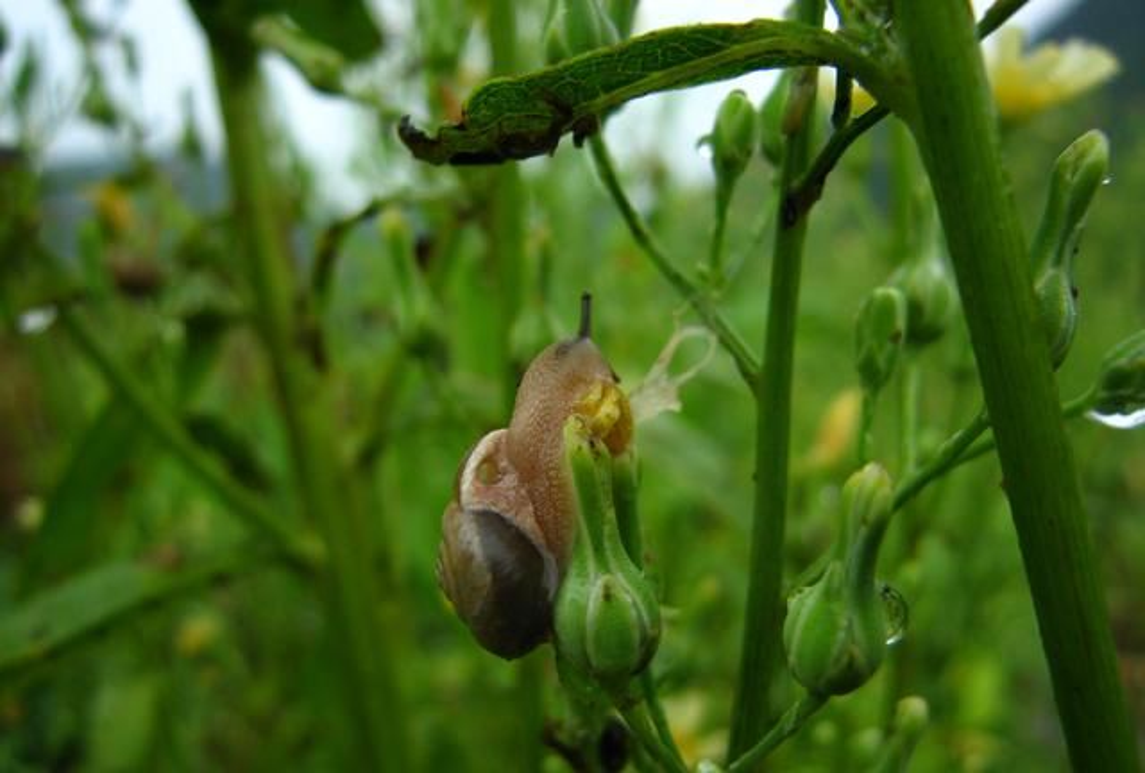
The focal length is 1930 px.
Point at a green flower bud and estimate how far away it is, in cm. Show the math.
Location: (603, 578)
Opposite edges: (578, 417), (614, 693)
Span in pixels = √((614 - 578)² + (693 - 417)²) = 278 px
True span ≈ 1.2 cm
Depth = focal length · true span / span in pixels = 1930 · 1.2 / 278 = 8.3 cm
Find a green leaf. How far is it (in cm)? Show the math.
Location: (623, 81)
Opposite edges: (401, 138), (848, 42)
Span in pixels = √((848 - 401)² + (138 - 42)²) = 457 px
True span ≈ 2.0 cm
Depth = focal length · true span / span in pixels = 1930 · 2.0 / 457 = 8.4 cm
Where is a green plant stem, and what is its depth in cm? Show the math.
Location: (186, 444)
Opposite edges: (59, 317), (312, 568)
Span in pixels = √((312 - 59)² + (568 - 317)²) = 356 px
True span ≈ 2.9 cm
Depth = focal length · true span / span in pixels = 1930 · 2.9 / 356 = 15.7 cm
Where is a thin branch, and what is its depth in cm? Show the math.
Location: (671, 271)
Opposite edges: (589, 140), (754, 387)
Span in pixels = √((754 - 589)² + (387 - 140)²) = 297 px
True span ≈ 1.5 cm
Depth = focal length · true span / span in pixels = 1930 · 1.5 / 297 = 9.7 cm
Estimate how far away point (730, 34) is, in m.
0.08
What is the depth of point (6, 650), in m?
0.15
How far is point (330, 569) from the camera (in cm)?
15.7
